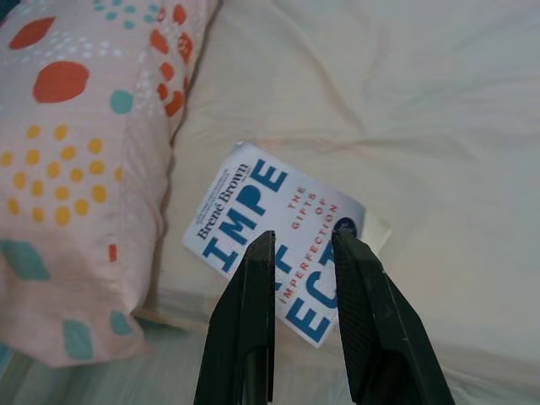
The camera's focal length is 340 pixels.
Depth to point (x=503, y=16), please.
472 millimeters.
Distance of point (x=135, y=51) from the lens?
409 millimeters.
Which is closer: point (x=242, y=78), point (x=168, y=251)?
Point (x=168, y=251).
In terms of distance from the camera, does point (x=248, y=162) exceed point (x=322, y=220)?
Yes.
